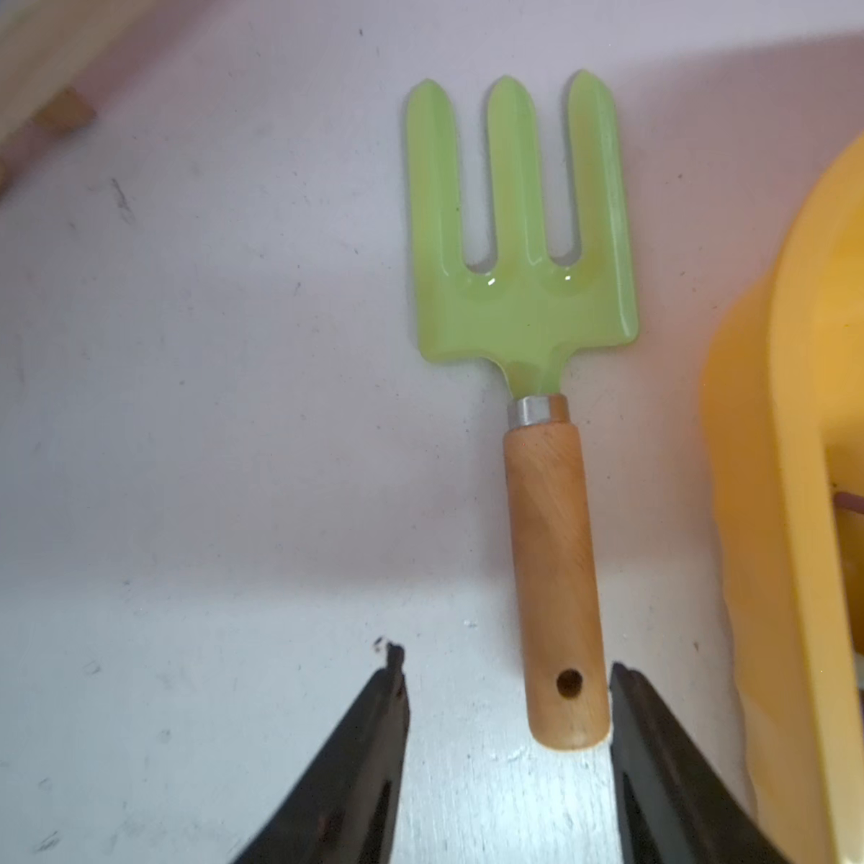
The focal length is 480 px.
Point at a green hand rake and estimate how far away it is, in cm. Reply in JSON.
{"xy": [544, 485], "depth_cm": 13.0}
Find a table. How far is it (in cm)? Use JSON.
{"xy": [109, 523], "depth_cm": 14.7}
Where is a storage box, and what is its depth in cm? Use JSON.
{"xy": [796, 420], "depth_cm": 8.6}
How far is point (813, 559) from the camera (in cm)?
8.4
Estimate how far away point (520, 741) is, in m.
0.147
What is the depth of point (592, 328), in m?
0.151
